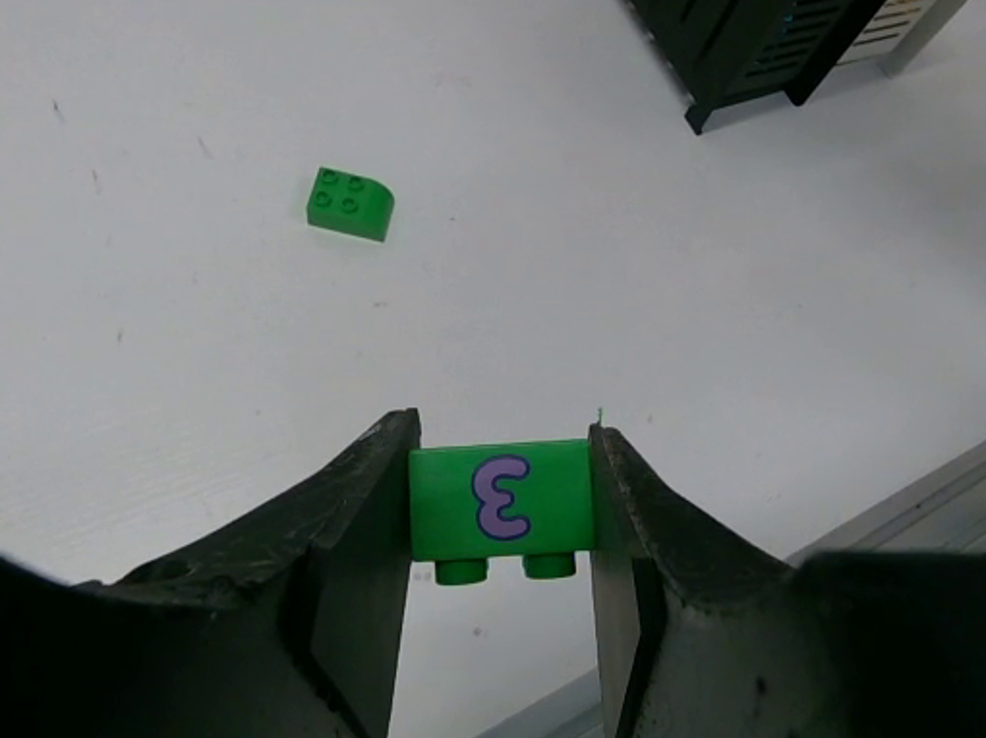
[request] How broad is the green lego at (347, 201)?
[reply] Around 48 mm
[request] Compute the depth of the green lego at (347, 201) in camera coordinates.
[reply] Around 454 mm
